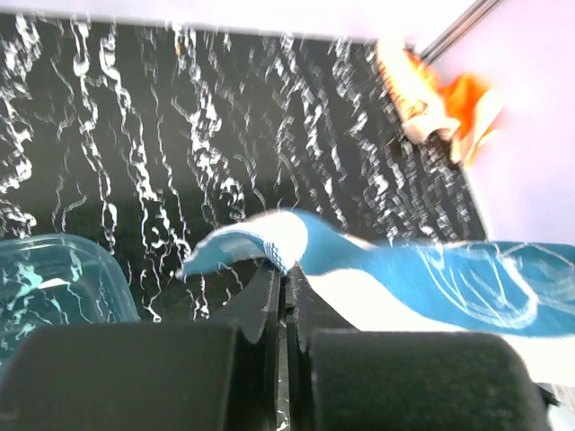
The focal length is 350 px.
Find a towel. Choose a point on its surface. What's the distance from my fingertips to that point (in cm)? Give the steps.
Where the fingertips would meet: at (284, 264), depth ≈ 14.9 cm
Towel: at (462, 109), depth ≈ 80.1 cm
Ahead = object depth − fingertip depth = 80.1 − 14.9 = 65.2 cm
Right of the fingertips ≈ 40.2 cm
Down from the fingertips ≈ -27.0 cm
Total distance = √(ahead² + right² + down²) = √(65.2² + 40.2² + (-27.0)²) = 81.2 cm
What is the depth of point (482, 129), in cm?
76.9
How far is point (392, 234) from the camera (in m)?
0.693
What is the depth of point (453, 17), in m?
0.829
